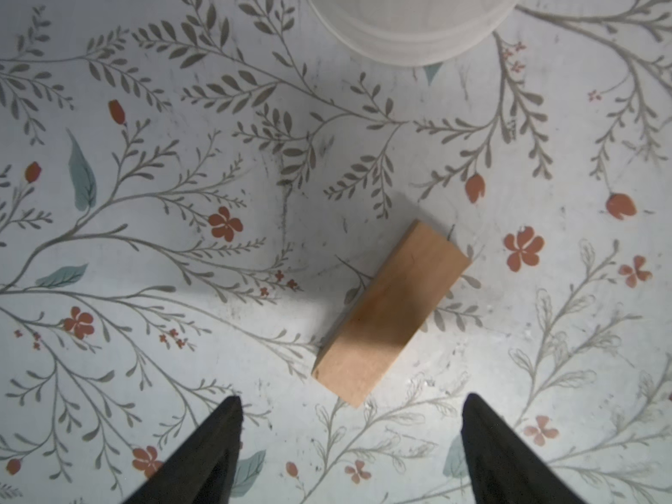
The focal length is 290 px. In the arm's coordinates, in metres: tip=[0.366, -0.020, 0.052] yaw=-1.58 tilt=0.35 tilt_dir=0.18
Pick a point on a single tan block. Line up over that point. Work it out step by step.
Single tan block: pixel (393, 313)
Going straight down, the gripper lands at: (354, 369)
Gap right in the picture: about 0.016 m
Gap up in the picture: about 0.023 m
Picture right, in the arm's axes = (cos(yaw), sin(yaw)) = (cos(-1.58), sin(-1.58)) = (-0.009, -1.000)
Picture up, in the arm's axes = (-sin(yaw), cos(yaw)) = (1.000, -0.009)
Move = gap right * picture right + gap up * picture up = 0.016 * (-0.009, -1.000) + 0.023 * (1.000, -0.009) = (0.023, -0.016) m
New position = tip + move = (0.366, -0.020) + (0.023, -0.016) = (0.389, -0.036) m
Length of the move = sqrt(0.023^2 + (-0.016)^2) = 0.028 m
Lined up before the move (within 0.02 m)? 0.028 >= 0.02, so no
